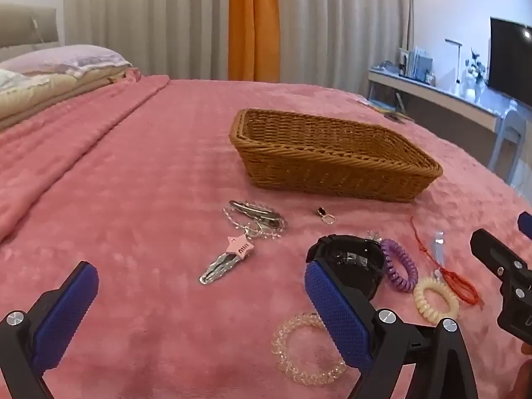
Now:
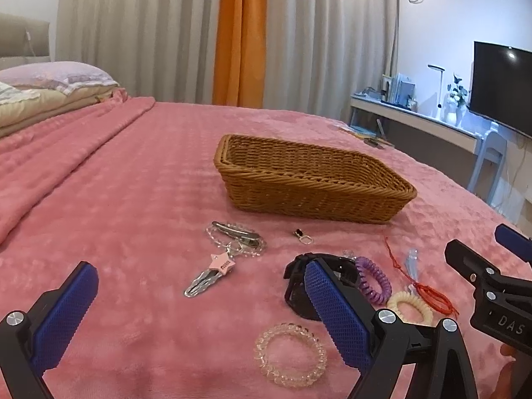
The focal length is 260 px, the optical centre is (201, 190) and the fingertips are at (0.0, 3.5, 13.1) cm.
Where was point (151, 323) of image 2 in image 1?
[163, 315]
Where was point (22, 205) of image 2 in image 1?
[31, 192]
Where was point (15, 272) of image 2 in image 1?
[23, 263]
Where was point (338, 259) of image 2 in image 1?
[363, 241]
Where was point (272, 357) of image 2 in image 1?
[291, 352]
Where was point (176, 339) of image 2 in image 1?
[188, 332]
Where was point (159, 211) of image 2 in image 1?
[174, 192]
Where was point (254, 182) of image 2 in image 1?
[273, 157]
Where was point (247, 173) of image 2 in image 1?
[265, 148]
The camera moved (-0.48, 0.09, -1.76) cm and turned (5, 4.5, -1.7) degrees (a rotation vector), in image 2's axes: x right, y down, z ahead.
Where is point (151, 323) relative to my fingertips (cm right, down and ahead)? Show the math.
Match in image 1: (163, 315)
Lens distortion: too large to triangulate
Depth by eye ≈ 16.3 cm
Right of the camera ≈ -3.5 cm
Down from the camera ≈ 9.3 cm
From the fingertips = (right, down, depth) - fingertips = (-3.5, 9.3, 16.3) - (0.0, 3.5, 13.1) = (-3.5, 5.8, 3.2) cm
Would the fingertips close on that exact spot? no
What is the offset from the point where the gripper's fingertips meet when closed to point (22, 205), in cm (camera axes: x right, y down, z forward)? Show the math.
Match in image 1: (31, 192)
Lens distortion: too large to triangulate
Depth by eye ≈ 26.8 cm
Right of the camera ≈ -22.5 cm
Down from the camera ≈ 1.8 cm
From the fingertips = (right, down, depth) - fingertips = (-22.5, 1.8, 26.8) - (0.0, 3.5, 13.1) = (-22.5, -1.7, 13.7) cm
Would the fingertips close on that exact spot? no
